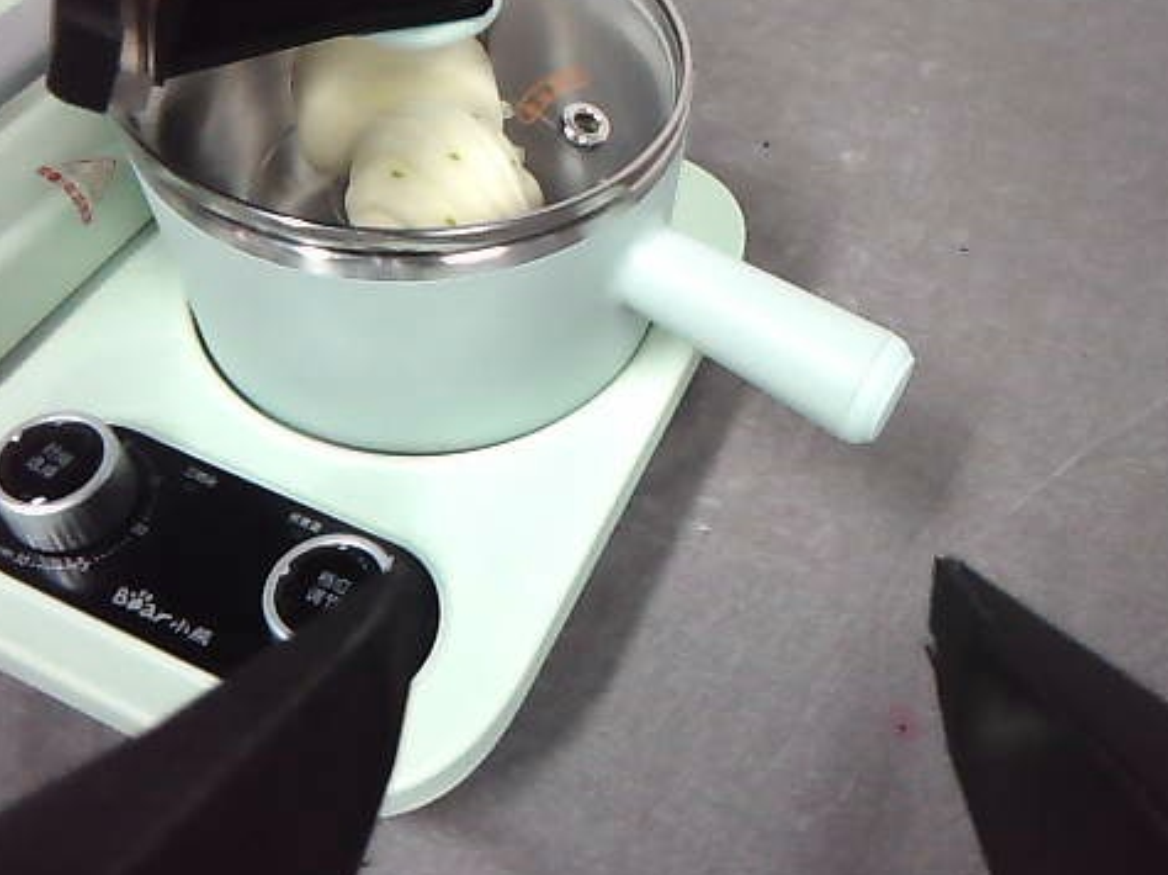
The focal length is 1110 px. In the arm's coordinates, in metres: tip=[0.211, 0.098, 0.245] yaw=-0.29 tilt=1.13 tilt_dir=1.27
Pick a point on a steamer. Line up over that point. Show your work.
Steamer: at (429, 326)
Going straight down, the gripper lands: below the picture
Error right in the picture ≈ -0.061 m
Error up in the picture ≈ 0.136 m
Picture right, in the arm's axes = (cos(yaw), sin(yaw)) = (cos(-0.29), sin(-0.29)) = (0.958, -0.286)
Picture up, in the arm's axes = (-sin(yaw), cos(yaw)) = (0.286, 0.958)
Move = error right × picture right + error up × picture up = -0.061 × (0.958, -0.286) + 0.136 × (0.286, 0.958) = (-0.020, 0.148) m
Goal = tip + move = (0.211, 0.098) + (-0.020, 0.148) = (0.191, 0.246) m
Distance to move = √((-0.020)² + 0.148²) = 0.149 m
Lined up already (within 0.02 m)? 0.149 ≥ 0.02, so no
